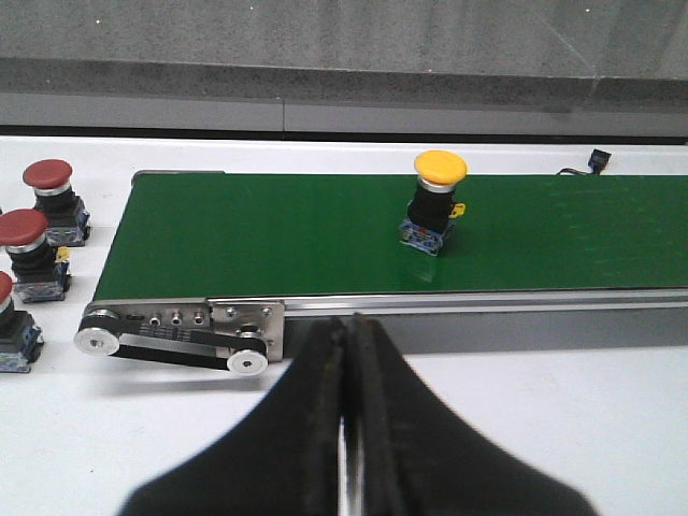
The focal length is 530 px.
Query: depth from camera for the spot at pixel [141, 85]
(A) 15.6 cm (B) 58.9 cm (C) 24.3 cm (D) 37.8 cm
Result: B
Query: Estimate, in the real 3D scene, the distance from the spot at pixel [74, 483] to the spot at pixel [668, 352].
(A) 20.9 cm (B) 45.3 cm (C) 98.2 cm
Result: B
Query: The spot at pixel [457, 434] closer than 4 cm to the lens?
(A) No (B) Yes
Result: A
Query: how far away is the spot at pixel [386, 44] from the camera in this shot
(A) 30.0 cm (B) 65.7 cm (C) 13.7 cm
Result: B
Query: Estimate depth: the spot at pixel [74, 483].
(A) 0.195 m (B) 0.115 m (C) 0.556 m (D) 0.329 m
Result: D
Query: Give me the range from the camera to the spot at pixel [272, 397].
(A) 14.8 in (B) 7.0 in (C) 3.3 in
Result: C
